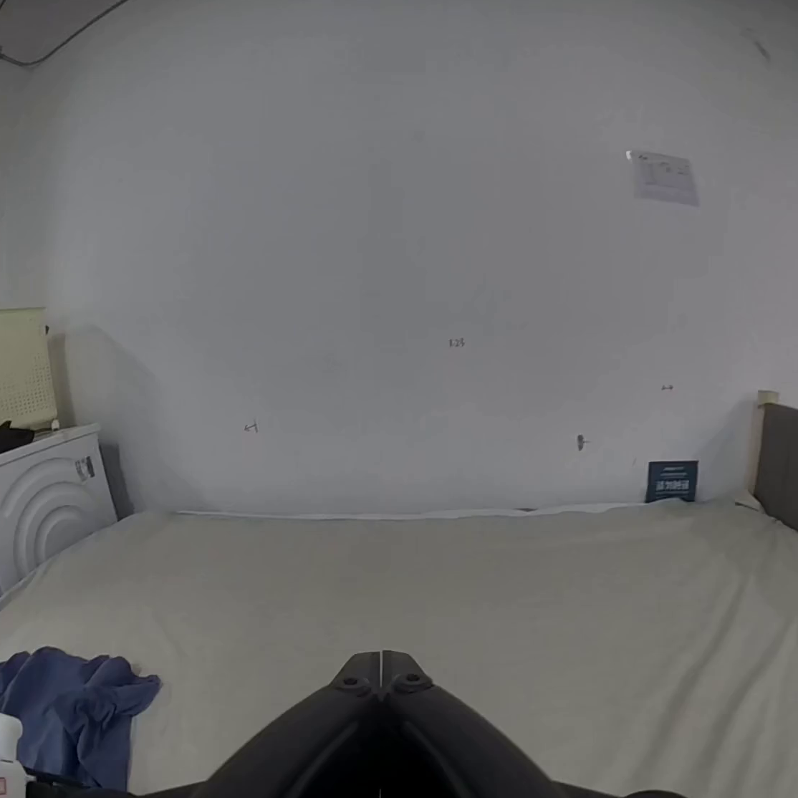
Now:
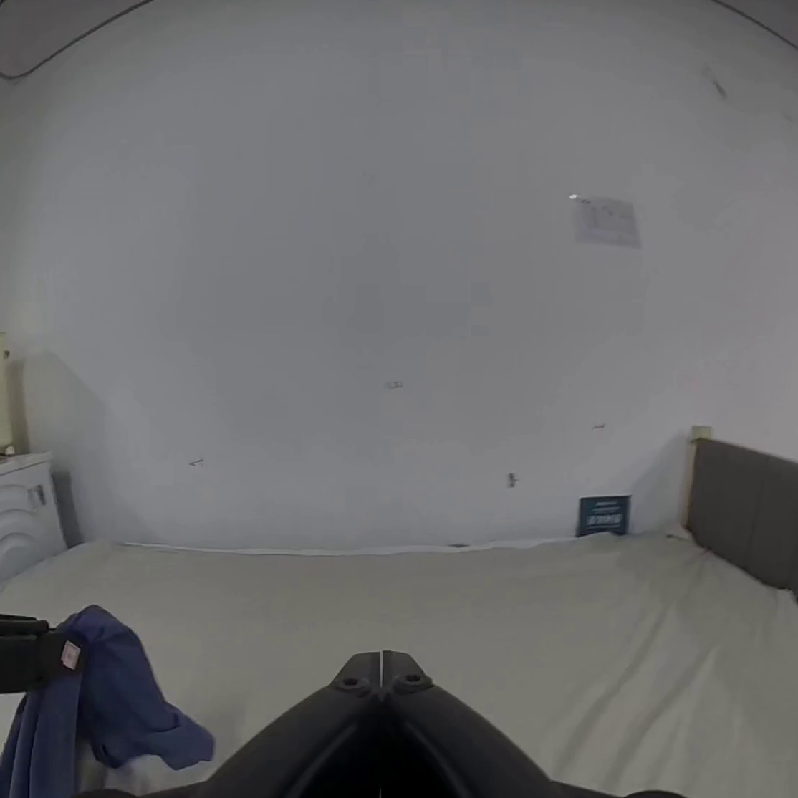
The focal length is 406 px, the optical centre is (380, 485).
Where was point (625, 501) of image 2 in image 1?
[693, 466]
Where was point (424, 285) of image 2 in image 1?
[485, 239]
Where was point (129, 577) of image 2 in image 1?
[182, 547]
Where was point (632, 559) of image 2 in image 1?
[704, 526]
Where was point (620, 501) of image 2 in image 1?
[688, 467]
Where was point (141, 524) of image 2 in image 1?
[193, 494]
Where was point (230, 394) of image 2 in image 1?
[284, 356]
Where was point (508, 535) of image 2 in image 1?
[576, 500]
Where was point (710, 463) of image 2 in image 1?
[779, 429]
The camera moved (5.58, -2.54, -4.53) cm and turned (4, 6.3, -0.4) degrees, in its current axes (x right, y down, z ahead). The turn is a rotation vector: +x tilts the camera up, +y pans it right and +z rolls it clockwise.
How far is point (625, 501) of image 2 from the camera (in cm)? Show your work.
In image 1: (693, 466)
Lens distortion: too large to triangulate
Estimated depth ≈ 113.9 cm
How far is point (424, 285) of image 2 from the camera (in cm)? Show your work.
In image 1: (485, 239)
Lens distortion: too large to triangulate
Estimated depth ≈ 105.4 cm
